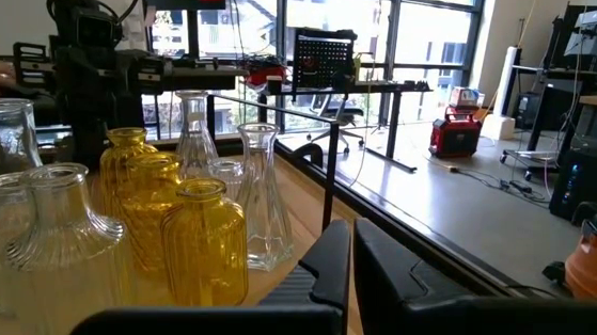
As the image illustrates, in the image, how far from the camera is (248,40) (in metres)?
3.606

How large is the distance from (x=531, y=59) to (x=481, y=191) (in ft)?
8.510

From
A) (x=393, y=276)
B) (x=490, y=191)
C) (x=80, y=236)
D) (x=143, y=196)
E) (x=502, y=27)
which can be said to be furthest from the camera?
(x=502, y=27)

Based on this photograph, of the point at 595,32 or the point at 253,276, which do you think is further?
the point at 595,32

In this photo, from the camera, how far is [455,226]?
230.1cm

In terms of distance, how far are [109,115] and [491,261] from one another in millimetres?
2011

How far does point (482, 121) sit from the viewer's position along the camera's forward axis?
12.239ft

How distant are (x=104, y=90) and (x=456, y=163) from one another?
3609 millimetres

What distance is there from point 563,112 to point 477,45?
1340 mm

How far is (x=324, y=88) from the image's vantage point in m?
2.578

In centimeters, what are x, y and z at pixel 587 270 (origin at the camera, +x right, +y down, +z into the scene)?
(123.8, 44.1, 139.6)

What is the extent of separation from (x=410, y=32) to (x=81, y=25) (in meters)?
4.319

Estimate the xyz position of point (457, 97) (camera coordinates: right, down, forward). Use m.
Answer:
(1.819, -0.798, 3.871)

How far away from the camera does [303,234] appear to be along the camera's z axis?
1.544 feet

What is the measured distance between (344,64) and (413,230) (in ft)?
7.553

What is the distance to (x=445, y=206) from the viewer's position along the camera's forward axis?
2605 mm

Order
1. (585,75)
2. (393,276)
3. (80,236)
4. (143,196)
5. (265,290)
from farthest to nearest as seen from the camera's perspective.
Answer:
(585,75) → (265,290) → (143,196) → (80,236) → (393,276)

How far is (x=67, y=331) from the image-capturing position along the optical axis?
20.6 cm

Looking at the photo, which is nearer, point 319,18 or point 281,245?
point 281,245

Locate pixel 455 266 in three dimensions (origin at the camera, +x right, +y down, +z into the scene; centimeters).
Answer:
(18.1, 11.4, 38.6)

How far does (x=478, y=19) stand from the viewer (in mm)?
4425

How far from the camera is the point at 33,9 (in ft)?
8.249

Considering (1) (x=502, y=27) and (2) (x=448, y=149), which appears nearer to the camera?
(2) (x=448, y=149)
